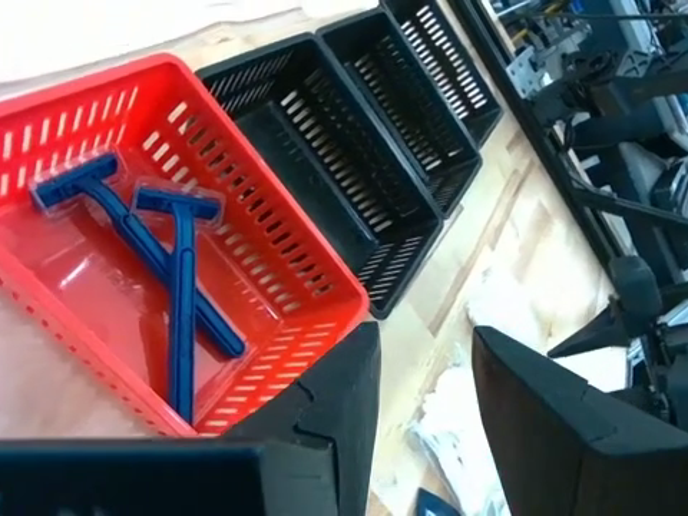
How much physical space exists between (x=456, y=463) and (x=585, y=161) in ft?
2.770

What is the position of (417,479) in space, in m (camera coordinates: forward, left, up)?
(0.291, -0.048, -0.142)

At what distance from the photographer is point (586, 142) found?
3.045 feet

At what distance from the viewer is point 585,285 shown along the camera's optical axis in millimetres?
636

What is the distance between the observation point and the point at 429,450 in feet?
1.005

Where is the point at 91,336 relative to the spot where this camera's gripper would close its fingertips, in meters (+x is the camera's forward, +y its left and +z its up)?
(0.047, 0.101, -0.005)

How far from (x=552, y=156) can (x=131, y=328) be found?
645 mm

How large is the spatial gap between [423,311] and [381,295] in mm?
109

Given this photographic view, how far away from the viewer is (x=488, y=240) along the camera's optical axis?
486 mm

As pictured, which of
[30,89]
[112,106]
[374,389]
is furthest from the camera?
[30,89]

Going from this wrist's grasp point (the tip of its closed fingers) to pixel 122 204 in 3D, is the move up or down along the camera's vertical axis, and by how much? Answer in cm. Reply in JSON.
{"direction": "up", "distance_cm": 4.4}

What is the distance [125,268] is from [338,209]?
15.3 cm

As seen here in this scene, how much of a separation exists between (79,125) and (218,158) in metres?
0.058

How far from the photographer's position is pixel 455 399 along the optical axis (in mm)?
341

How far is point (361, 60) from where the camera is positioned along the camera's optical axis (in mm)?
406

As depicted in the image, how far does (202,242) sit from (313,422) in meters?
0.205

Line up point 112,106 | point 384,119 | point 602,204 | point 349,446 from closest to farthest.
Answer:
1. point 349,446
2. point 112,106
3. point 384,119
4. point 602,204

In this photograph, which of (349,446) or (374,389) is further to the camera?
(374,389)

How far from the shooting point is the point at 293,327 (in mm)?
255

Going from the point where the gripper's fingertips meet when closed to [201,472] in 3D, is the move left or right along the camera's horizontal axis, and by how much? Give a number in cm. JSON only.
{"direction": "left", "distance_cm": 3.1}

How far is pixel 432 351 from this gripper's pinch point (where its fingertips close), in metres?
0.252

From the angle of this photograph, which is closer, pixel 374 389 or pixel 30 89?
pixel 374 389

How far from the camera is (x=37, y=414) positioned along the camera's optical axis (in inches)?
7.32

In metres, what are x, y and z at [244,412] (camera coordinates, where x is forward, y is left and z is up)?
(0.206, 0.043, -0.067)

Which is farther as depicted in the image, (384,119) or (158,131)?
(384,119)

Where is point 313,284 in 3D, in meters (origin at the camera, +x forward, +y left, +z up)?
(0.251, 0.016, -0.014)

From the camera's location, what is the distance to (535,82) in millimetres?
728
